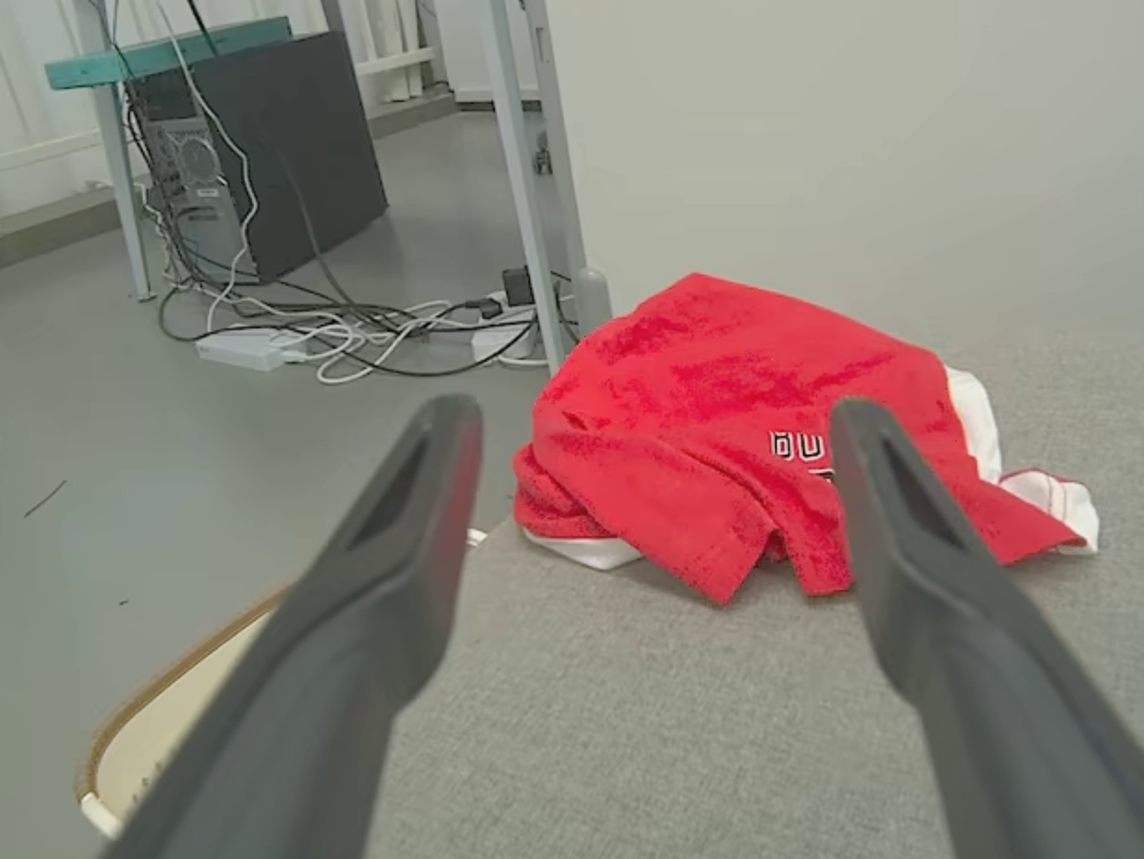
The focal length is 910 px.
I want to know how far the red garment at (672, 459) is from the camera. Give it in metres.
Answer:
0.351
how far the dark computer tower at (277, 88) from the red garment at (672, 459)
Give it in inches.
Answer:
69.2
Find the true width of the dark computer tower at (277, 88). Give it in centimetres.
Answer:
46.0
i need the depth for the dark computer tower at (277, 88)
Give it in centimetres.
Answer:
179.8
